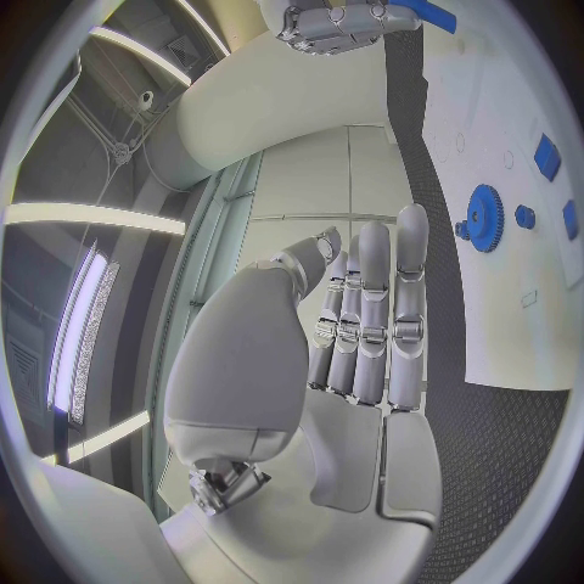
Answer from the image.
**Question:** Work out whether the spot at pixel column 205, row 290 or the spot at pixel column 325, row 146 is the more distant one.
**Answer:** the spot at pixel column 205, row 290

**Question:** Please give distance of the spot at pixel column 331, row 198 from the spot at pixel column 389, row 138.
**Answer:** about 2.2ft

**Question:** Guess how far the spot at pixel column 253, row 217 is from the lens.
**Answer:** about 4.7ft

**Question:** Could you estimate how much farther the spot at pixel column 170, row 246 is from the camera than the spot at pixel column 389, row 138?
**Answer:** about 2.0ft

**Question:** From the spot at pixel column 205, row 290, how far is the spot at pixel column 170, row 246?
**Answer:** about 2.0ft

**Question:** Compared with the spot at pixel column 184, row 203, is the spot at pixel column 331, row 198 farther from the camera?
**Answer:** no

